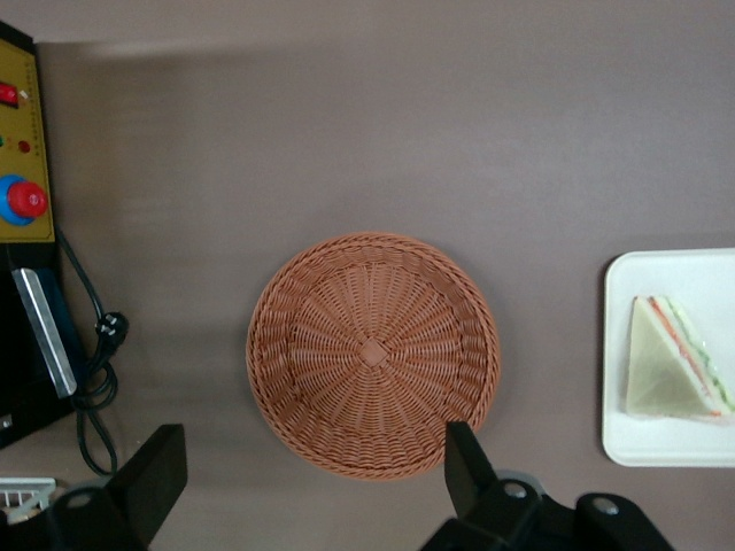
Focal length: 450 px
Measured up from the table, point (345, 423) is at 1.6 cm.
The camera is 55.6 cm above the table.
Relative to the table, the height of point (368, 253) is 3.0 cm.
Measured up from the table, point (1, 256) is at 9.8 cm.
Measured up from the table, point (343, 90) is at 0.0 cm.
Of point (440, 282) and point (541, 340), point (440, 282) is higher.
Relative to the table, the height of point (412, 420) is 1.8 cm.
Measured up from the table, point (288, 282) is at 4.2 cm.
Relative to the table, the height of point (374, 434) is 2.0 cm.
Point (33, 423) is 8.6 cm above the table.
